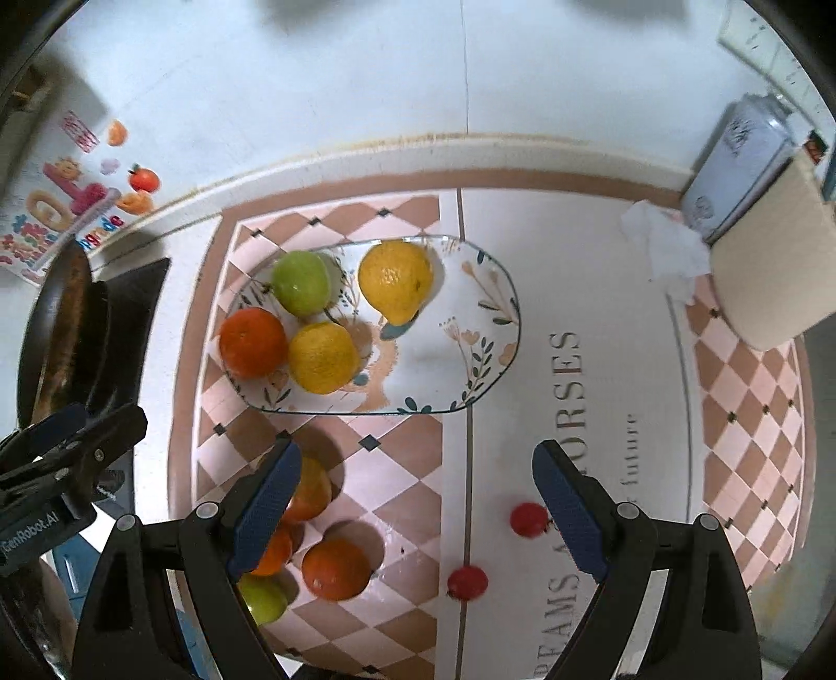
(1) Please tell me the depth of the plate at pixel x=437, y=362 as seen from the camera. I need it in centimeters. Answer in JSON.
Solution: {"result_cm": 26.7}
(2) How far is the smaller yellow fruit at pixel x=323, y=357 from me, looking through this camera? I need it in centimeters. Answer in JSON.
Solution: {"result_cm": 23.4}
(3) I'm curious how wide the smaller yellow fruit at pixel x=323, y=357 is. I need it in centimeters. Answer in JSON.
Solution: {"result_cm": 5.4}
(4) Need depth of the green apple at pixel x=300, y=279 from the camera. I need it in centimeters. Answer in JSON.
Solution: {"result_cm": 25.3}
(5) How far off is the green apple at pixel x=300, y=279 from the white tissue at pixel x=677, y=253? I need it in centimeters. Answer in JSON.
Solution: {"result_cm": 39.6}
